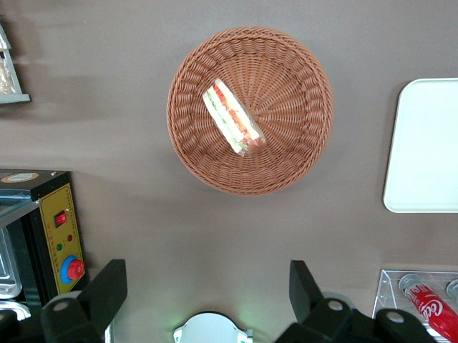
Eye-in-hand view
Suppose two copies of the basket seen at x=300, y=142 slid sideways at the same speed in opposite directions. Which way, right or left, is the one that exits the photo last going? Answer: left
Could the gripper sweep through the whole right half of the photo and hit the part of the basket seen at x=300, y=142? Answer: yes
